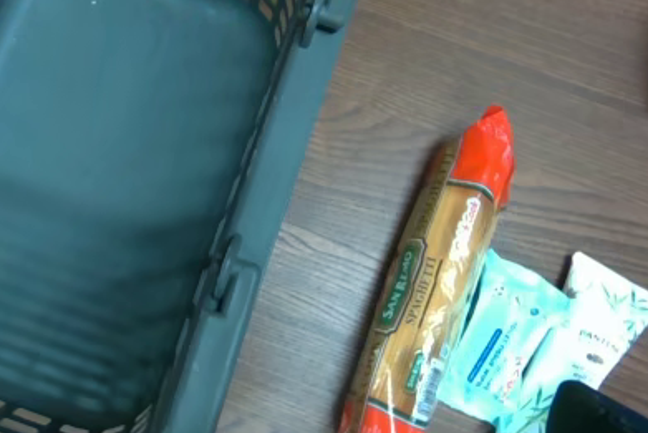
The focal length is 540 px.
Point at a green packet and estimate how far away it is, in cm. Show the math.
Position in the image: (519, 307)
Edge pixels: (462, 412), (533, 271)
Apparent size = √((533 - 462)² + (412 - 271)²) = 158 px
Real size ≈ 12.6 cm
Distance from the camera = focal length · real size / apparent size = 540 · 12.6 / 158 = 43.1 cm
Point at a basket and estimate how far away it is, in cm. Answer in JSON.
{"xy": [25, 92], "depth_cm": 44.1}
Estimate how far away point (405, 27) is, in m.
0.491
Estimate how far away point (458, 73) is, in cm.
48.6
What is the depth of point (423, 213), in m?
0.420
